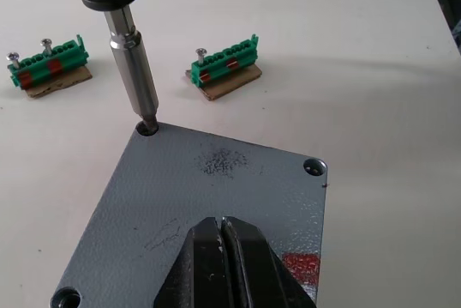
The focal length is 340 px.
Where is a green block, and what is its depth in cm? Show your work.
Location: (38, 68)
Edges: (12, 79), (84, 48)
Span in the image = sqrt((84 - 12)^2 + (79 - 48)^2) = 78 px
Actual span ≈ 4.8 cm
Depth = focal length * actual span / span in the image = 340 * 4.8 / 78 = 20.9 cm
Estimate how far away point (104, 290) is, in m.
0.095
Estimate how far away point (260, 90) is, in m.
0.216
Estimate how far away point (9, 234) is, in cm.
16.4
